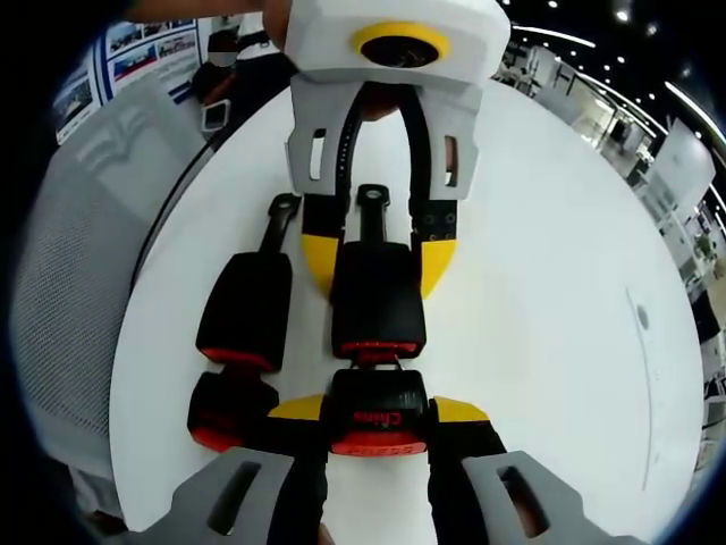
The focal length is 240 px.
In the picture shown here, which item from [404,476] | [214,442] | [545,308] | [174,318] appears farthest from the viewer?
[545,308]

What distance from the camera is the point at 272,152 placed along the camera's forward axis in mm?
267

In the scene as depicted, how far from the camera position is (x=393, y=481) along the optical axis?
10.6 centimetres

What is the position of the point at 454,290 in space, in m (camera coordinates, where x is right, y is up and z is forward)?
(0.063, -0.007, 0.175)

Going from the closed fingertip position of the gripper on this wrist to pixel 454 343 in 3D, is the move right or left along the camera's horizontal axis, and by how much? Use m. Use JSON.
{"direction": "right", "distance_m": 0.053}

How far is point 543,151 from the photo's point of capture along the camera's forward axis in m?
0.36

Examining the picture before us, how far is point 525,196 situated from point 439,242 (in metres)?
0.21

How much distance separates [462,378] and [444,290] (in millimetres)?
66

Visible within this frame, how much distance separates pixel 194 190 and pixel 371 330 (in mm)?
284

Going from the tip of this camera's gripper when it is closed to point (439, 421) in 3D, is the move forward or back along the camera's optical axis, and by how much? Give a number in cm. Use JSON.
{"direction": "back", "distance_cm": 4.5}

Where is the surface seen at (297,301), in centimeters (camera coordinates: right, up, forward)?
(-5.1, -1.4, 16.3)

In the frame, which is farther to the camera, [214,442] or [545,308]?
[545,308]

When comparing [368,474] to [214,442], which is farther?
[368,474]

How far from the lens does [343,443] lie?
0.313 ft

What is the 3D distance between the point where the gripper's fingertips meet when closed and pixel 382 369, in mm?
15

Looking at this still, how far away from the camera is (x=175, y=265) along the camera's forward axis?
0.17 meters

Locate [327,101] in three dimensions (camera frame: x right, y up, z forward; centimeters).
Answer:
(-2.1, 8.8, 9.3)

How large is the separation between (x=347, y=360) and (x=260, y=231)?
0.14 m

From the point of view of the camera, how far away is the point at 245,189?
8.90 inches

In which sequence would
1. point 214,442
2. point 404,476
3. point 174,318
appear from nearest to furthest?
point 214,442, point 404,476, point 174,318

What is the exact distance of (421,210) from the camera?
0.428 ft

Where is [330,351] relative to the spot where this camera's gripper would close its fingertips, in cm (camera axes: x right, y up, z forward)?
(-2.9, 1.8, 2.1)

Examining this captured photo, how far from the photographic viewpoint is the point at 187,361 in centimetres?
13.2

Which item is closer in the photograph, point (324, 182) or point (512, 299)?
point (324, 182)

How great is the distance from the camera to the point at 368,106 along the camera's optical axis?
0.12 metres

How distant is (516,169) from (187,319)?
1.446ft

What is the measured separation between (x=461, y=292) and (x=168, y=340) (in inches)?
9.30
